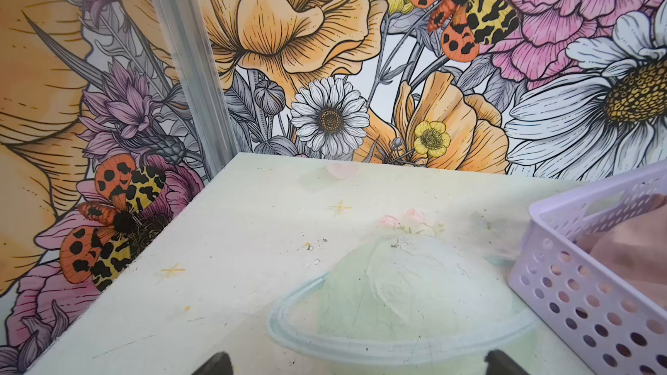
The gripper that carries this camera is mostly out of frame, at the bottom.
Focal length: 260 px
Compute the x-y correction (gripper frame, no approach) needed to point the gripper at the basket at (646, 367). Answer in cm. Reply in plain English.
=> It's 19.5 cm right and 7.5 cm down in the gripper's frame.
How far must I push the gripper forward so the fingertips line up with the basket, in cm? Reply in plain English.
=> That'd be 5.2 cm.
